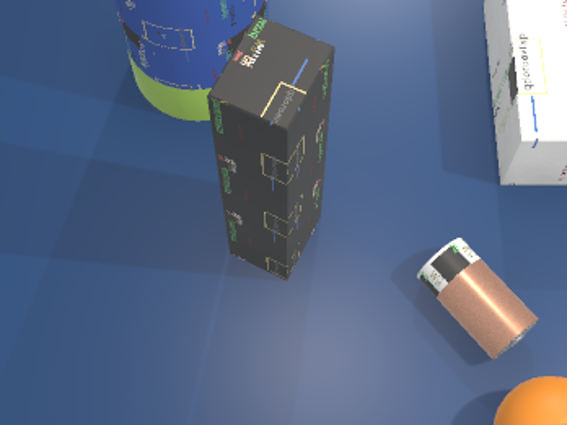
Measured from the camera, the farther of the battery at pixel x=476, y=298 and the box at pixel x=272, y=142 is the battery.
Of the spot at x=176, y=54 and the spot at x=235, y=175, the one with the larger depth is the spot at x=176, y=54.
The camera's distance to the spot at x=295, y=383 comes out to 570mm.
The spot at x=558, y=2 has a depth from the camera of 592mm.
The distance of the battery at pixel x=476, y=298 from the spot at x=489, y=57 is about 171mm.
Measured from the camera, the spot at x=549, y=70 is 575mm away.
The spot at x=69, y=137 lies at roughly 628mm from the camera.
